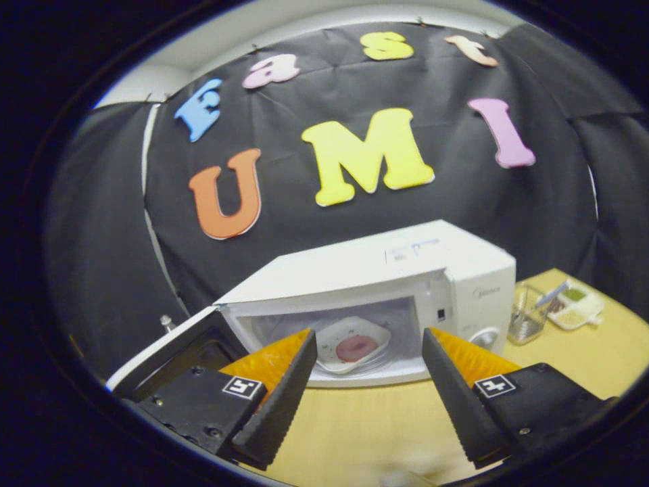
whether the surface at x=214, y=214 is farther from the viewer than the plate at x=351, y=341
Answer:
yep
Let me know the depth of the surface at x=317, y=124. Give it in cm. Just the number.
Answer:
56.6
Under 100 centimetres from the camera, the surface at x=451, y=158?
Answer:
yep
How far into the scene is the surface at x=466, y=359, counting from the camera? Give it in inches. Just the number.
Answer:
3.1
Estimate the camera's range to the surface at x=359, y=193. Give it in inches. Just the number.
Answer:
22.9
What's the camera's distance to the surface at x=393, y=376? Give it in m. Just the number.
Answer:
0.277
